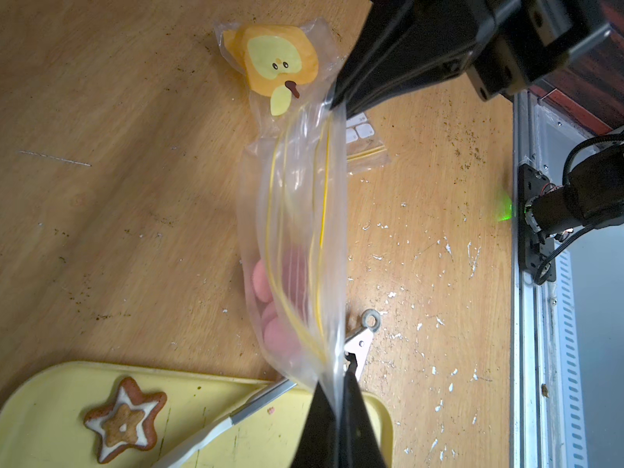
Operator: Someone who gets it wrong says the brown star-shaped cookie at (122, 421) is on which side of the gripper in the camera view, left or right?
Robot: Right.
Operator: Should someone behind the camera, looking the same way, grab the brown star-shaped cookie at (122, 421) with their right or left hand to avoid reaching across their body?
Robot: Left.
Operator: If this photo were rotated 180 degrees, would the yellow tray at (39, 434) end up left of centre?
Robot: No.
